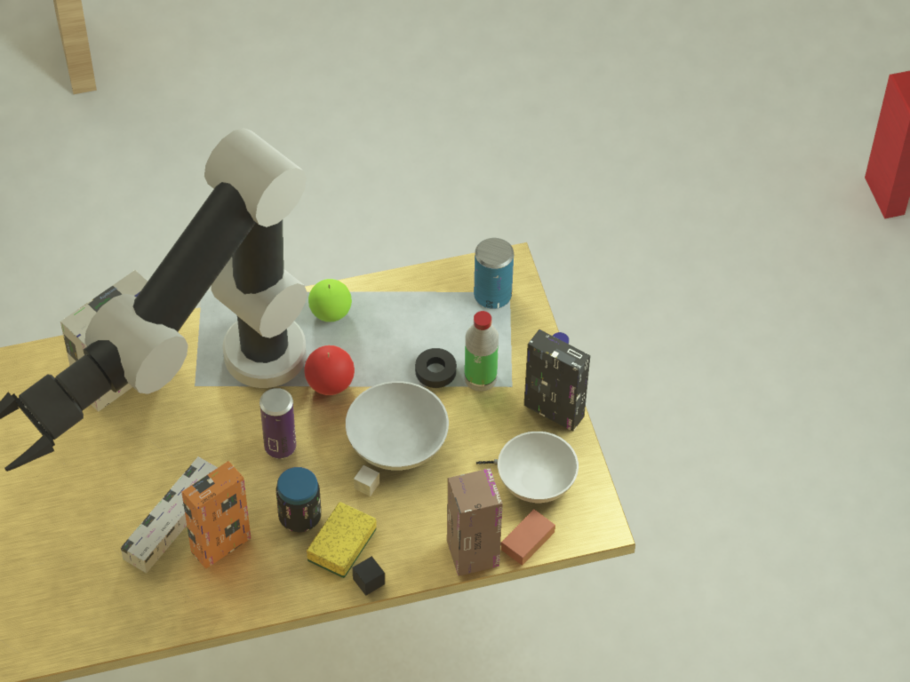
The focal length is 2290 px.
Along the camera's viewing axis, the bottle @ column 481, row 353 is 12.3 feet out.
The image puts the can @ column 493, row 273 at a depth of 12.6 feet.
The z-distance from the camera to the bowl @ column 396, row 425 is 12.4 feet.
